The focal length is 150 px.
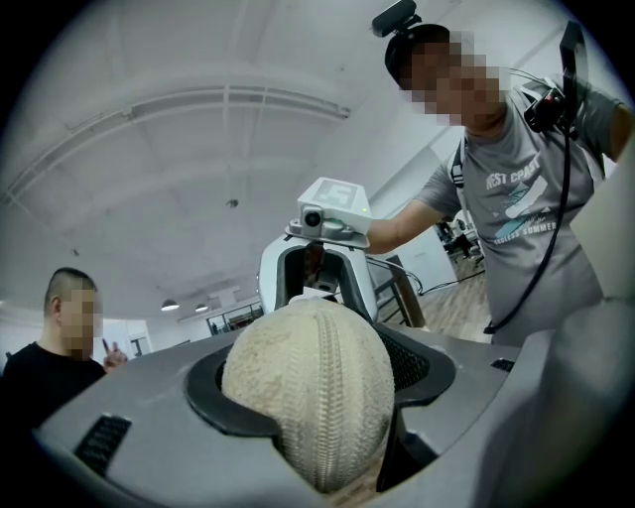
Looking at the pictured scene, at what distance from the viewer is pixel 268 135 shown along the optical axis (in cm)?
210.6

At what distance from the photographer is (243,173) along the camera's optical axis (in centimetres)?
259.4

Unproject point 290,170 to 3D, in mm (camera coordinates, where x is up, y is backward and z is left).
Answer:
(1832, -3026, 742)

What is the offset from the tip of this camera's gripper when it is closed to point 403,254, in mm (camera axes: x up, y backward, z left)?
(0, -4084, -2381)

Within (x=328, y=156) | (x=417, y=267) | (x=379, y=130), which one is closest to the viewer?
(x=379, y=130)

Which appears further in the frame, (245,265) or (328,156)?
(245,265)

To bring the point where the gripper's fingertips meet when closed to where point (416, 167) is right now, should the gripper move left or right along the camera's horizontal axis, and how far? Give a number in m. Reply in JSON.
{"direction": "right", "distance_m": 1.341}

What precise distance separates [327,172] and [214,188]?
7.998 feet

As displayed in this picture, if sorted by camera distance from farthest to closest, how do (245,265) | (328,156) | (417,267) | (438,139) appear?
(245,265), (417,267), (328,156), (438,139)

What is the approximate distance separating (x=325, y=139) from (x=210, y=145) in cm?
213.0

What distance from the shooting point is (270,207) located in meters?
3.97

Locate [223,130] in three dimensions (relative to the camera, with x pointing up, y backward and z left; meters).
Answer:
(1.898, -1.672, 1.548)

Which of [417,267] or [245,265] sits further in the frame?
[245,265]

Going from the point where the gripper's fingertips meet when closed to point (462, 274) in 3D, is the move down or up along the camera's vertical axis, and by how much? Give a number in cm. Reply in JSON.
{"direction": "down", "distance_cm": 57.0}

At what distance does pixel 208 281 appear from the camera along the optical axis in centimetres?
619.1

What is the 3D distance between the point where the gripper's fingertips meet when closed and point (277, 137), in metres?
3.09

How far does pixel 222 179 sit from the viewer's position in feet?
8.33

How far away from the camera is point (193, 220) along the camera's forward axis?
10.158ft

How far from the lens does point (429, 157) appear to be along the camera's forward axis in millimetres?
1560

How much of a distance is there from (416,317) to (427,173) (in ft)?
7.41

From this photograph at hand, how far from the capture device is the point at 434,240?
3.35 metres

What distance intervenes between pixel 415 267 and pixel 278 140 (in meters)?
4.59

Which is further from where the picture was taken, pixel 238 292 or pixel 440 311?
pixel 238 292

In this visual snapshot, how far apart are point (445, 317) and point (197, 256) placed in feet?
23.04

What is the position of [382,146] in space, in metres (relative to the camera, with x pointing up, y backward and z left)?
(1.589, -1.873, -0.873)

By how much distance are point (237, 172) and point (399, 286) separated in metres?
3.61

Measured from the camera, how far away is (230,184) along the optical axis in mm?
2727
